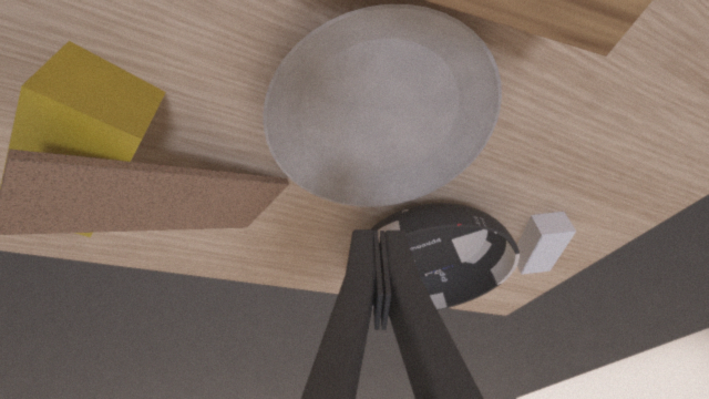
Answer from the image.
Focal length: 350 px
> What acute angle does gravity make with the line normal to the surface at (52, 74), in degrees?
90
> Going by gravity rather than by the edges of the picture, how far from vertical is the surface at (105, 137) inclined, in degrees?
90
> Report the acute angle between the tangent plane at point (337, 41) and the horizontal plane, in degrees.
31
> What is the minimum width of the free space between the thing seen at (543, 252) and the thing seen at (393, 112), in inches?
4.2
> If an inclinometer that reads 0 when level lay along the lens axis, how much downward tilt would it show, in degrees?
42
